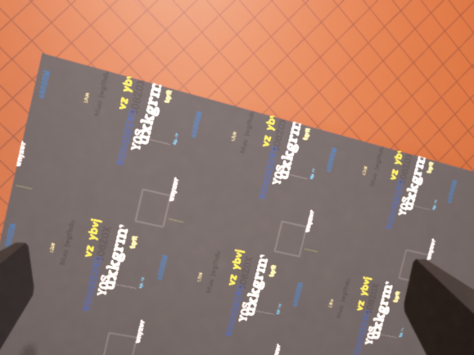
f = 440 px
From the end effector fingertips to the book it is 62 millimeters.
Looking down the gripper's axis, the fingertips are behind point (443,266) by 74 millimeters.
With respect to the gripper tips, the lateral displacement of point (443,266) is 100 millimeters right.
